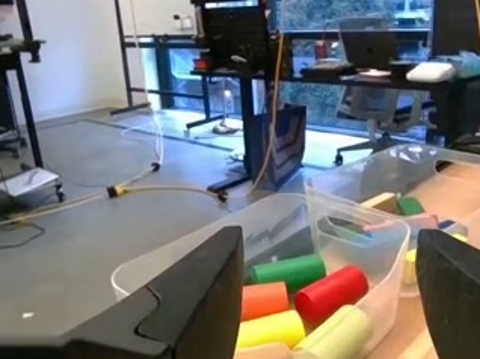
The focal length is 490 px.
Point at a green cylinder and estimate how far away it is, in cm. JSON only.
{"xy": [298, 270], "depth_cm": 41.1}
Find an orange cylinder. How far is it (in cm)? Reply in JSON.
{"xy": [264, 296], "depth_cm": 37.8}
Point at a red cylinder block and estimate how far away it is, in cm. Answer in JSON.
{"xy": [338, 290], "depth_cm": 38.7}
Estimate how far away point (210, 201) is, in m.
2.916
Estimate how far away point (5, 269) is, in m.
2.254
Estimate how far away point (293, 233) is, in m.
0.449
